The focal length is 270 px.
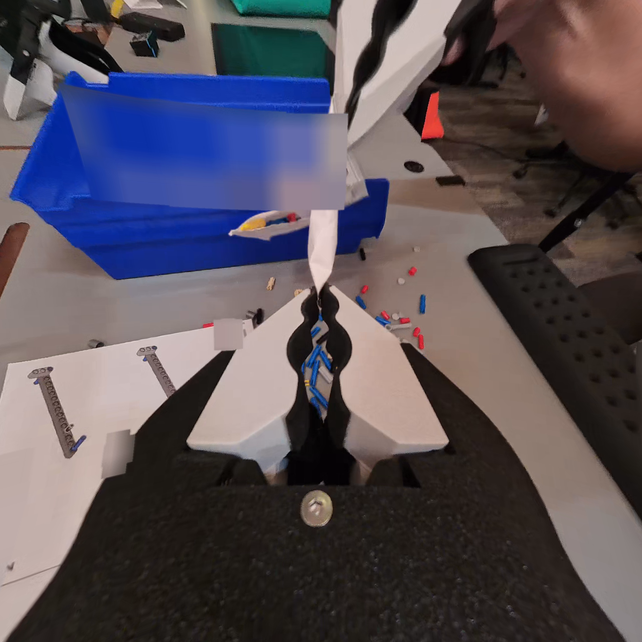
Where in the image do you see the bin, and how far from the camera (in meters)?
[174, 243], 0.249 meters

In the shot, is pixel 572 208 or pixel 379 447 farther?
pixel 572 208

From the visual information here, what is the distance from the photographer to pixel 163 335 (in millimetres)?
250

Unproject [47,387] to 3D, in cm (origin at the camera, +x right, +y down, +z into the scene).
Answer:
(-21.6, 5.3, 21.3)

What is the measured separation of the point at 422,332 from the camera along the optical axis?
0.283m

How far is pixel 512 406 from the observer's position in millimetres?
251

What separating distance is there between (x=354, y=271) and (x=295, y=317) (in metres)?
0.220

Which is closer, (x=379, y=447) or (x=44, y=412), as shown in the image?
(x=379, y=447)

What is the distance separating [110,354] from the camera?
23.2 centimetres

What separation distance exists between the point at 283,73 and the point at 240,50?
15.0 cm

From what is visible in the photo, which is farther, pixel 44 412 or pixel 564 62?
pixel 564 62

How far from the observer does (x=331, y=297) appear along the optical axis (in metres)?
0.125

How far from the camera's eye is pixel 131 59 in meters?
0.552

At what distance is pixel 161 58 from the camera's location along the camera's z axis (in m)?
0.568

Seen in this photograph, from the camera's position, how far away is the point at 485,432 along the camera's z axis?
0.067 m

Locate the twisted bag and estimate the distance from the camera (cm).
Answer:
(323, 243), 13.2 cm

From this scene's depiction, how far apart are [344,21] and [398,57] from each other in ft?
0.117

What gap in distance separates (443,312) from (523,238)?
159.9cm

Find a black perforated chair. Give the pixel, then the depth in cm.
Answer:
[573,330], 27.8 cm

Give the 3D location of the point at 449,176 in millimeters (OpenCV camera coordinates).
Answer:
(213, -239, 444)
